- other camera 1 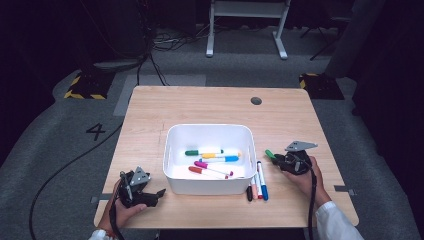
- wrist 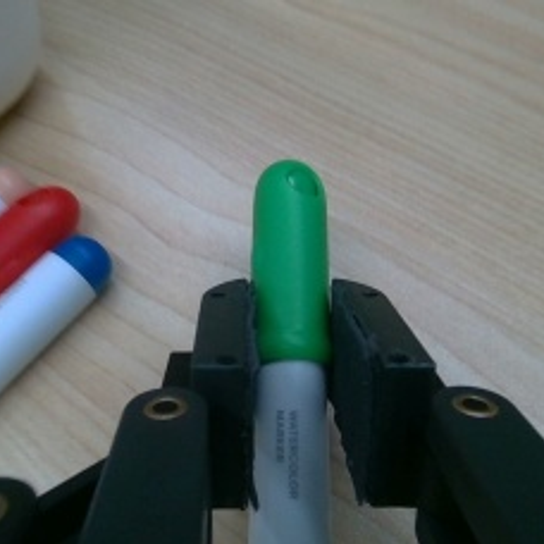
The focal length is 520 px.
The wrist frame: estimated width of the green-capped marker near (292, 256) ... 1.5cm
